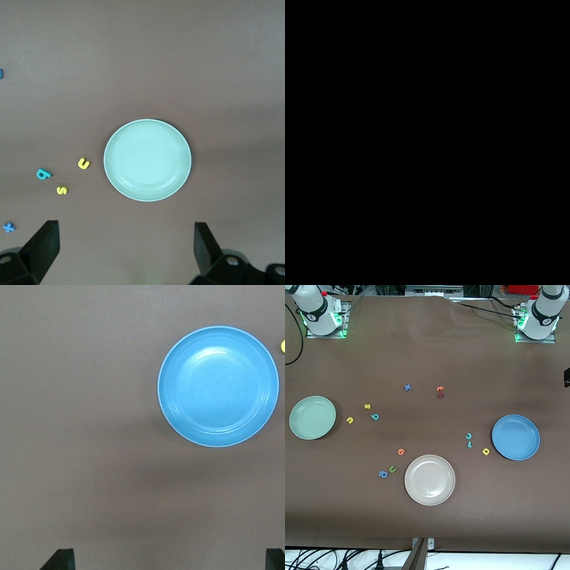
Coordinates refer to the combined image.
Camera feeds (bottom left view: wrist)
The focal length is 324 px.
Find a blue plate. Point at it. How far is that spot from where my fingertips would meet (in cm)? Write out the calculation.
Where the fingertips would meet: at (171, 555), depth: about 16.4 cm
Blue plate: at (217, 386), depth: about 54.3 cm
Forward = object depth - fingertip depth = 54.3 - 16.4 = 37.9 cm
Right of the fingertips: about 5.4 cm
Down from the fingertips: about -14.0 cm
Straight-line distance = sqrt(forward^2 + right^2 + down^2) = sqrt(37.9^2 + 5.4^2 + (-14.0)^2) = 40.8 cm
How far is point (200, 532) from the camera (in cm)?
62.1
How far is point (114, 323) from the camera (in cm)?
52.0
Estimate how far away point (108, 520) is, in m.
0.610
